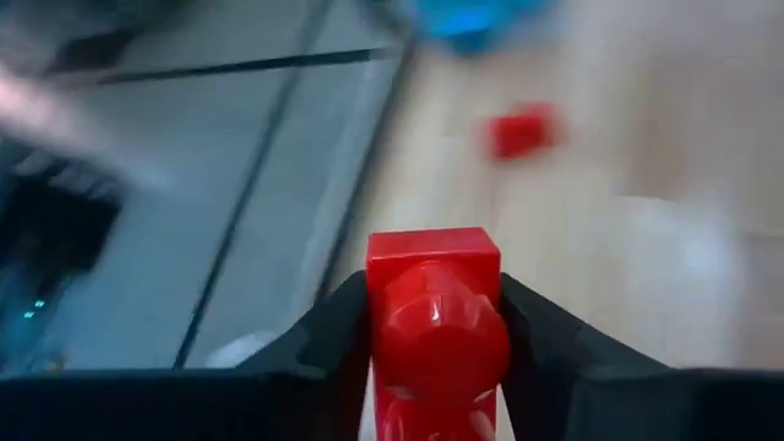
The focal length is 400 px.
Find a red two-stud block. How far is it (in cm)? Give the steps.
Position in the image: (523, 129)
Endpoints: (492, 138), (555, 122)
Size in pixels = sqrt((555 - 492)**2 + (138 - 122)**2) = 65 px
True size ~ 5.8 cm
Depth = focal length * true size / size in pixels = 400 * 5.8 / 65 = 35.7 cm
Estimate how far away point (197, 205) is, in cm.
196.5
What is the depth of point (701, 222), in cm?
28.5
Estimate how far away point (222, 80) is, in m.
2.25
